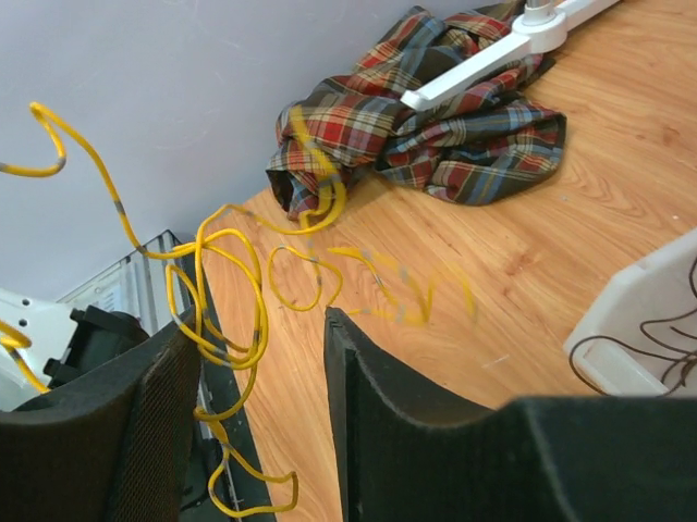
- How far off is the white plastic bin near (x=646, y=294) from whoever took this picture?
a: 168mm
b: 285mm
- b
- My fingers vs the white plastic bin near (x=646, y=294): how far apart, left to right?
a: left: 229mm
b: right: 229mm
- b
